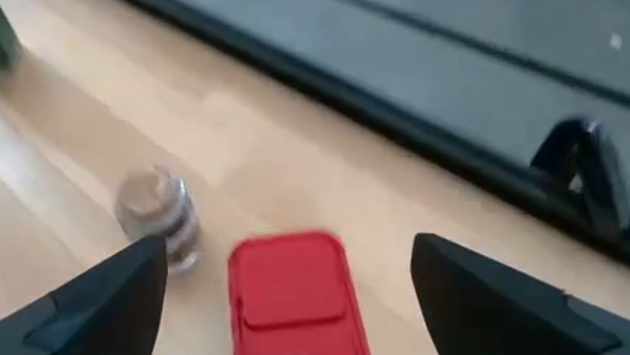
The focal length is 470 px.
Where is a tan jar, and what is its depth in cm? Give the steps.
Position in the image: (158, 210)
Endpoints: (126, 234), (194, 207)
Size in pixels = √((194 − 126)² + (234 − 207)²) = 73 px
True size ≈ 3.8 cm
Depth = focal length × true size / size in pixels = 470 × 3.8 / 73 = 24.5 cm
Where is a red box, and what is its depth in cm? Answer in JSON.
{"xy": [296, 315], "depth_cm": 16.5}
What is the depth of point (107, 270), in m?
0.082
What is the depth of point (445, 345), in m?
0.091
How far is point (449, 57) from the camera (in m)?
1.540
